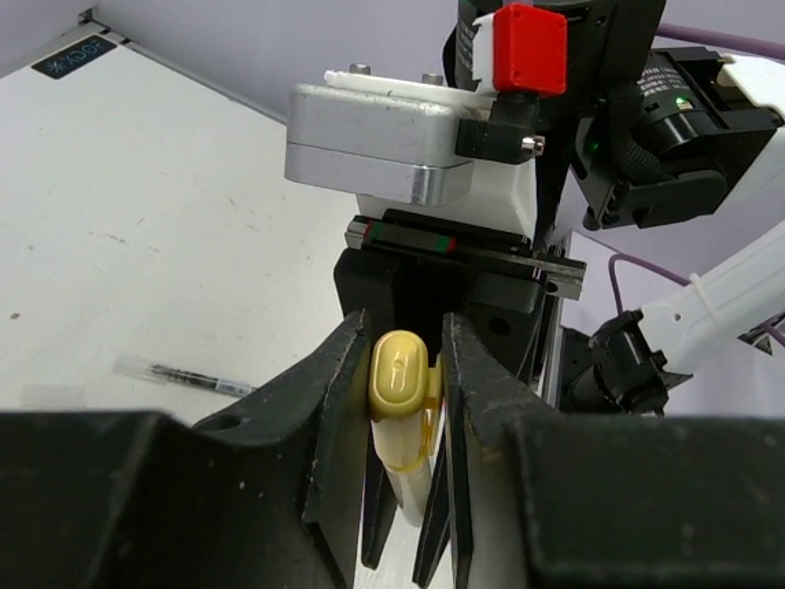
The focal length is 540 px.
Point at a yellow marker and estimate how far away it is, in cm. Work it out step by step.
Pixel: (404, 382)
Opposite edges: (372, 428), (437, 428)
Apparent span = 437 - 372 = 65 px
Actual span ≈ 1.7 cm
Depth = focal length * actual span / apparent span = 540 * 1.7 / 65 = 14.1 cm
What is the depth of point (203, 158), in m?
0.634
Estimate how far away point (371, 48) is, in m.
0.684
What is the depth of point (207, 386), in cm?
46.7
